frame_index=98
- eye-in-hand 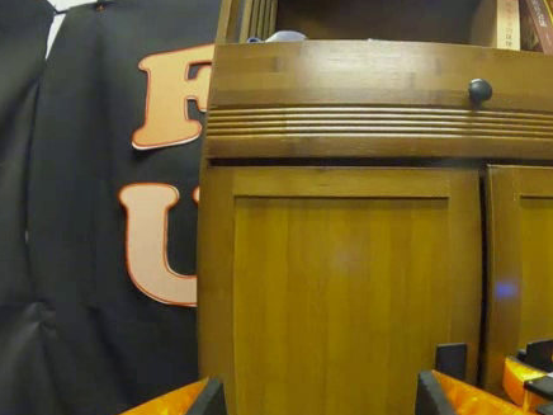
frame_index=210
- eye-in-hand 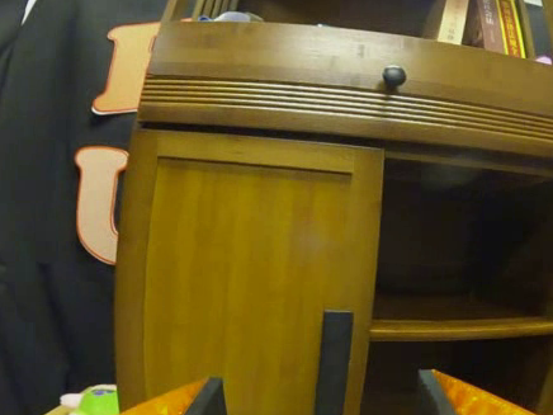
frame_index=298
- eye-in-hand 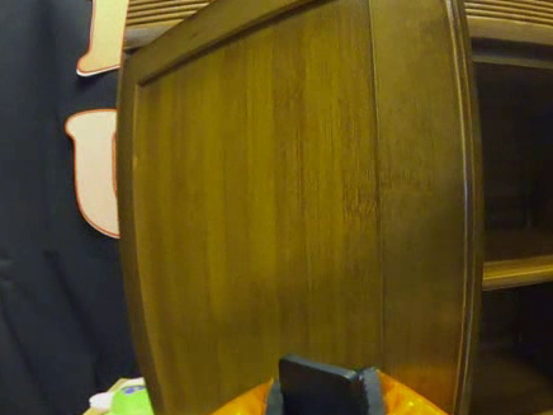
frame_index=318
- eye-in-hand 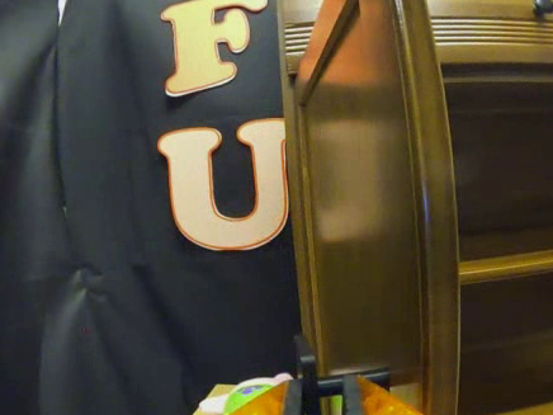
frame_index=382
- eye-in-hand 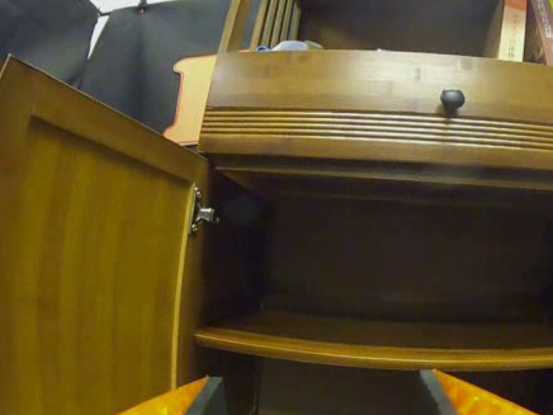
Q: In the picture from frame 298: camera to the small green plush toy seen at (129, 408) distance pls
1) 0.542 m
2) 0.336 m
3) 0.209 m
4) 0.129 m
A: 1
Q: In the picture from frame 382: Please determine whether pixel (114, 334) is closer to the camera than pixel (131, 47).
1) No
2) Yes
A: 2
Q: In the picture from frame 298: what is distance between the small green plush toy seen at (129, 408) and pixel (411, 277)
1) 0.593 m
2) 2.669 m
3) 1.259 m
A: 1
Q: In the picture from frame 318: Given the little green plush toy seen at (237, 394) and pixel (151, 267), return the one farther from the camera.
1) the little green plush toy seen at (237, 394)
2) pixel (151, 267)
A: 2
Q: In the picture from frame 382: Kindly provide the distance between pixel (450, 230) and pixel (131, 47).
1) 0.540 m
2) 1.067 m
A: 2
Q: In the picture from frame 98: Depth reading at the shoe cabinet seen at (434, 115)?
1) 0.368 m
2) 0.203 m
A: 1
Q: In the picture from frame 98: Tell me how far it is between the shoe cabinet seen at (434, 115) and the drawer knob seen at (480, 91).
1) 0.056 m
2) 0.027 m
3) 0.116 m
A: 1
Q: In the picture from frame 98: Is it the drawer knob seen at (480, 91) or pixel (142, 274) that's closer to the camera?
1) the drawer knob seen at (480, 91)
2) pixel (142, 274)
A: 1
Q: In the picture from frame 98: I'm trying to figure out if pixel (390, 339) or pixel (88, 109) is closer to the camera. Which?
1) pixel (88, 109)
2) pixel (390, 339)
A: 2
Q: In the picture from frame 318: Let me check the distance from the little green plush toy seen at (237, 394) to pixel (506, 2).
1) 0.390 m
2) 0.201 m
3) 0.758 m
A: 3
